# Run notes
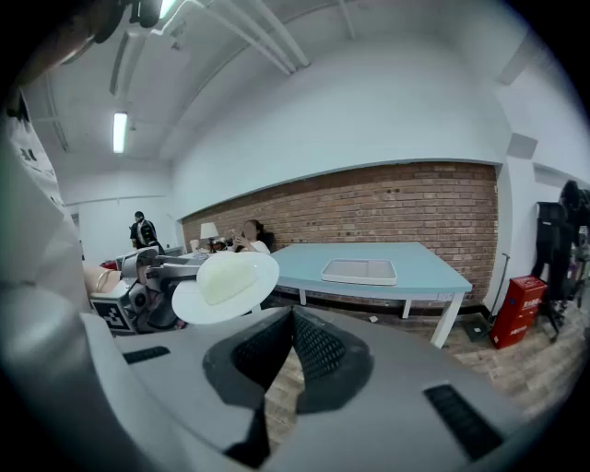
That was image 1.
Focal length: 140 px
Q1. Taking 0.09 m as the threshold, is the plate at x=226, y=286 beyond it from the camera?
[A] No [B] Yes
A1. B

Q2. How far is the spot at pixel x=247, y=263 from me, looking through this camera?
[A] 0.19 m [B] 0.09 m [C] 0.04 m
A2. A

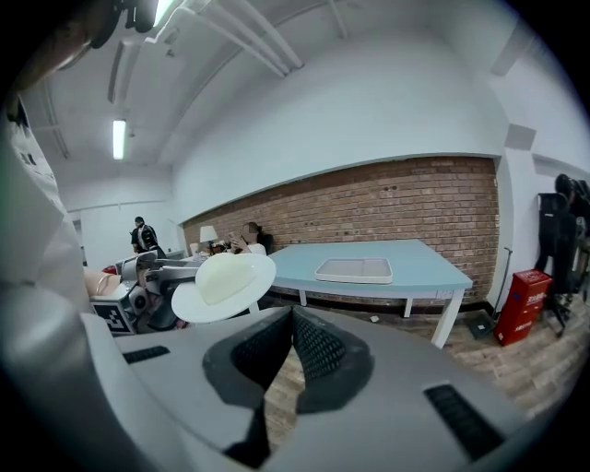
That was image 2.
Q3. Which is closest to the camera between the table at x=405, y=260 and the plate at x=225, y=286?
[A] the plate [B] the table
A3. A

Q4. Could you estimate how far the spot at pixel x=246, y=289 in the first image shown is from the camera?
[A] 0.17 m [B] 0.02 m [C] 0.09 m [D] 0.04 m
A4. A

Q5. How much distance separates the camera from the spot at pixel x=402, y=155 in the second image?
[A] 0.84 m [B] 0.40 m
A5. A

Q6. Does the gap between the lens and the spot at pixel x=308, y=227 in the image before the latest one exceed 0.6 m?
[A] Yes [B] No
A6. A

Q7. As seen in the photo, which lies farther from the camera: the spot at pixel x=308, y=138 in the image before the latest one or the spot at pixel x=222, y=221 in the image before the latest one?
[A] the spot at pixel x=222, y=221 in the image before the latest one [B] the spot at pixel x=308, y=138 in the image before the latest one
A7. A

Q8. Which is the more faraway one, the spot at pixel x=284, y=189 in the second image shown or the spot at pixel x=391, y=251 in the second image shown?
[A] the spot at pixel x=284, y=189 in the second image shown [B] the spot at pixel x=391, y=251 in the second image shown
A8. A

